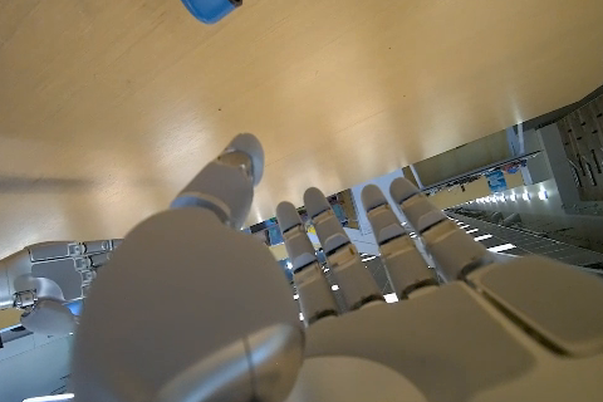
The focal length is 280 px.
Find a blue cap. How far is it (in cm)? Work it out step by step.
Location: (210, 9)
Edge pixels: (186, 6), (238, 6)
Apparent span = 238 - 186 = 52 px
True span: about 3.7 cm
Depth = focal length * true span / apparent span = 280 * 3.7 / 52 = 19.9 cm
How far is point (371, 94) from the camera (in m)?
0.482
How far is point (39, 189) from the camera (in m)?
0.453
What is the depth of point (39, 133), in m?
0.325
